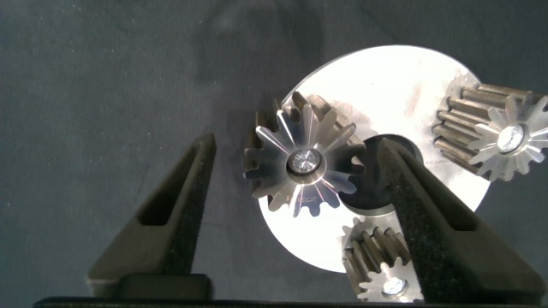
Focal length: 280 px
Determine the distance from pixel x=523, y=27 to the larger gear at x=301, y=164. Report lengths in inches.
5.5

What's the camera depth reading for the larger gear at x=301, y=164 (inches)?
4.6

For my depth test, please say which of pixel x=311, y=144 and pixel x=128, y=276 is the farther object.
pixel x=311, y=144

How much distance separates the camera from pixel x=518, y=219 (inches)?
7.4

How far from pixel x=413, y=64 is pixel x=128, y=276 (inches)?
5.6

